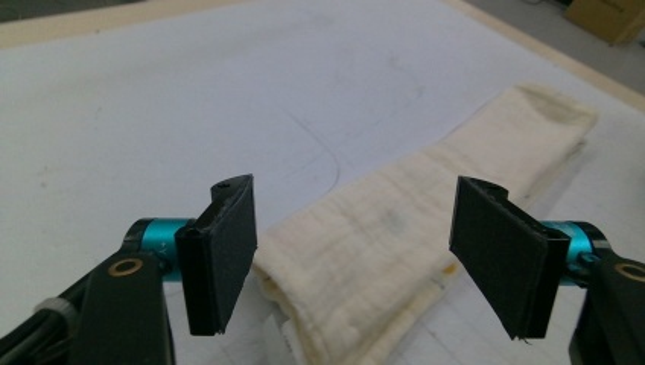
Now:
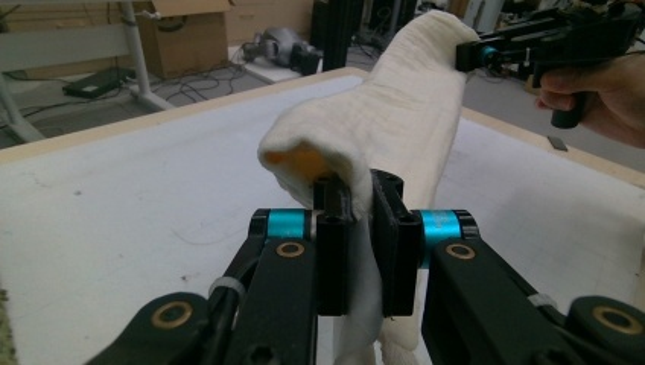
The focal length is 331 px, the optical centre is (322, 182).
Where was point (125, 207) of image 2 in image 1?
[12, 201]
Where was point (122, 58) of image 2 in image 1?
out of view
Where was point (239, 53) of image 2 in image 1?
out of view
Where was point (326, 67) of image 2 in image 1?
out of view
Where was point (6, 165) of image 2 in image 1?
out of view
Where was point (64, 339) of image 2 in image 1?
out of view
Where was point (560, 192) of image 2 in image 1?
out of view
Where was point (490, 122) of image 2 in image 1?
[582, 70]
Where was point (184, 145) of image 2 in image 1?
[137, 75]
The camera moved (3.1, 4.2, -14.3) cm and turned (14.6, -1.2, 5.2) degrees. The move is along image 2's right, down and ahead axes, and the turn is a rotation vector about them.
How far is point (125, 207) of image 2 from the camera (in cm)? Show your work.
Same point in image 1: (12, 201)
Lens distortion: small
Corrected for the turn = (12, 201) rotated by (-14.6, 1.2, -5.2) degrees = (14, 317)
Shift in x = 14 - 125 = -111 px
Pixels from centre = 14 - 322 = -308 px
Depth = (focal length × move right - pixels from centre × move ahead) / shift = (331 × 3.1 - (-308) × (-14.3)) / (-111) = (1026.1 - 4404.4) / (-111) = -3378.3 / (-111) = 30.4 cm
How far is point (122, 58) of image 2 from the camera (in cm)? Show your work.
Same point in image 1: out of view, so can't triangulate
Estimated depth ≈ 192.0 cm
